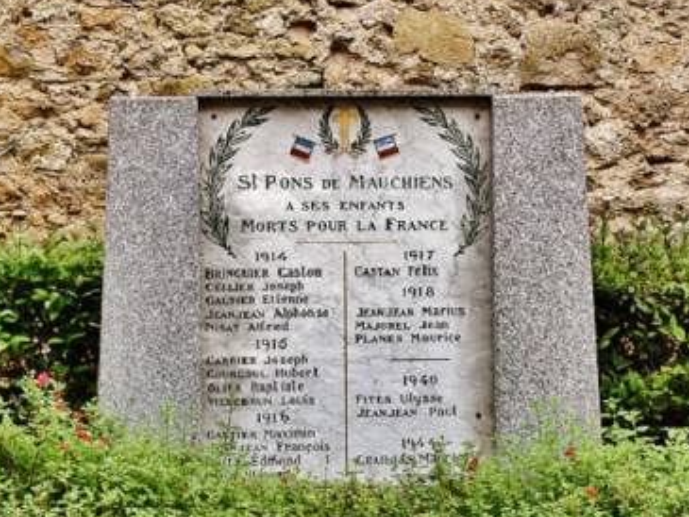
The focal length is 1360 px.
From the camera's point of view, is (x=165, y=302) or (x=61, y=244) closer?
(x=165, y=302)

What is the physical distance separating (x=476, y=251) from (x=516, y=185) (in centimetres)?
27

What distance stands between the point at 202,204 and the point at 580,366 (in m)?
1.42

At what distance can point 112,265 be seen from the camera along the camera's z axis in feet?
15.4

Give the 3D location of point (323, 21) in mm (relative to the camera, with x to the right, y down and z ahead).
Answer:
(-100, -1136, 6549)

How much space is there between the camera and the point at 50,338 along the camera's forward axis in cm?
497

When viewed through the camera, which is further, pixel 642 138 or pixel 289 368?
pixel 642 138

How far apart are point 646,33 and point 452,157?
225cm

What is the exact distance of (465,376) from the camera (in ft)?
15.4

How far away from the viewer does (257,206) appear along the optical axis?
15.7 feet

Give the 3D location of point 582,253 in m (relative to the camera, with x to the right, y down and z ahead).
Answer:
(0.82, -0.02, 4.71)

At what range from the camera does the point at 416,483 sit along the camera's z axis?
4103 millimetres

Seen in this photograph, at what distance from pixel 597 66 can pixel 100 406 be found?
3.24m

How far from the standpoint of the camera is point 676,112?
21.7 feet

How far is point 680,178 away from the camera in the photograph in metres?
6.62

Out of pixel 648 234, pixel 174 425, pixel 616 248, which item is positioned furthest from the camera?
pixel 648 234

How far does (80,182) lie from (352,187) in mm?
2179

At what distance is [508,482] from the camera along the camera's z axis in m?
3.95

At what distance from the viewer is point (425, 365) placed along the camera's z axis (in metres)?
4.70

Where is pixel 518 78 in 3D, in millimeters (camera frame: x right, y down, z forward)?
(843, -875, 6628)

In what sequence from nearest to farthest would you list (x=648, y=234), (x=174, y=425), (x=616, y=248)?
(x=174, y=425), (x=616, y=248), (x=648, y=234)

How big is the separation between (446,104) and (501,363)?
0.93 m

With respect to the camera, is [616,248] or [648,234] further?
[648,234]
